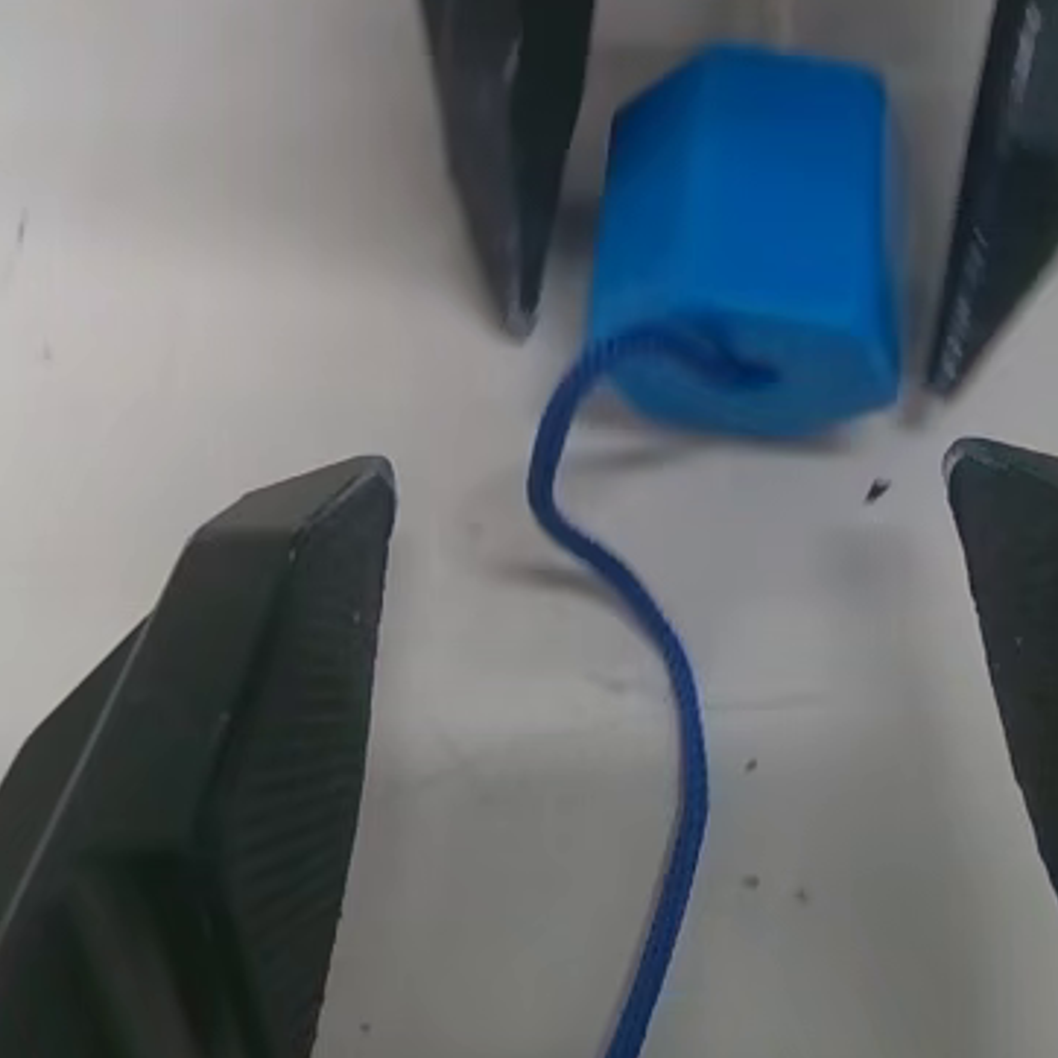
open gripper how much for the blue hexagonal plastic block (centimeters)?
~2.8 cm.
At what distance from the camera does the blue hexagonal plastic block appear (centimeters)?
~10.8 cm.
